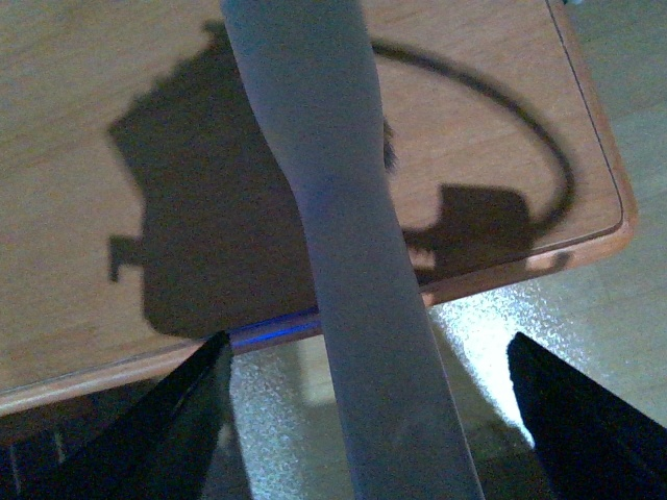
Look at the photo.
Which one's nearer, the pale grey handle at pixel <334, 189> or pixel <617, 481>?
Looks like pixel <617, 481>.
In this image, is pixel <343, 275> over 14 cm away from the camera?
No
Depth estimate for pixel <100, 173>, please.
Pixel <100, 173> sits about 18.1 cm away.
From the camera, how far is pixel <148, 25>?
18.0 cm, roughly.
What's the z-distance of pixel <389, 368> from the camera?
I'd estimate 8.3 cm.
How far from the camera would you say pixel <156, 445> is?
That's 6.7 cm.
